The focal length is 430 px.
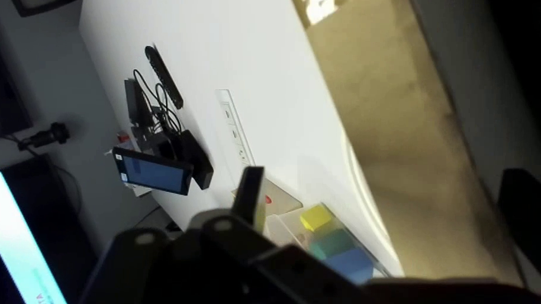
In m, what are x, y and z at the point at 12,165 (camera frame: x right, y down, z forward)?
(-1.628, 0.085, 2.867)

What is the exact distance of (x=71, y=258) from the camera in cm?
303.6

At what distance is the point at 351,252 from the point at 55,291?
3033mm

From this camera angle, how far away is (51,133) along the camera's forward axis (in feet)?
9.58

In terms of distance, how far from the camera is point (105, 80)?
2.75 metres

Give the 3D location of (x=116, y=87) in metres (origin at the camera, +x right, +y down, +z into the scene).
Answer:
(-0.816, -0.348, 2.364)

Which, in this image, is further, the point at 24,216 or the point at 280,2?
the point at 24,216

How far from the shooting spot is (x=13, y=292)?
292.6 centimetres

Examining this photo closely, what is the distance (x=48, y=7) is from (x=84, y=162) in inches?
41.15

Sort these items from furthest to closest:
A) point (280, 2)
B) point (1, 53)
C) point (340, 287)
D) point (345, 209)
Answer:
point (1, 53) → point (345, 209) → point (280, 2) → point (340, 287)

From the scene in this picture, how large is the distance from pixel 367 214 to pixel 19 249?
3038 millimetres

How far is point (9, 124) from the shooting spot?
2.84 m

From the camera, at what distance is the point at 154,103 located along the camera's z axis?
4.711 feet

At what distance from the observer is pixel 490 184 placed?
0.15 meters

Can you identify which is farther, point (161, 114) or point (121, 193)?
point (121, 193)

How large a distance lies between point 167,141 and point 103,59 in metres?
1.32

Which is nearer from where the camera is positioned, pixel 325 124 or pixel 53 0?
pixel 325 124

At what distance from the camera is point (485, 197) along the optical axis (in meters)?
0.15

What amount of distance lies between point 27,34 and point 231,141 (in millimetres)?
2579

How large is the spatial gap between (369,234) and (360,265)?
37 mm

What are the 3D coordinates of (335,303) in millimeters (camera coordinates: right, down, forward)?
(12, 28, 81)

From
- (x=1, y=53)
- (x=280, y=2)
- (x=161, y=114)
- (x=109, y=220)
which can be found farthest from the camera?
(x=109, y=220)

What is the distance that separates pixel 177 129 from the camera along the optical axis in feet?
4.10
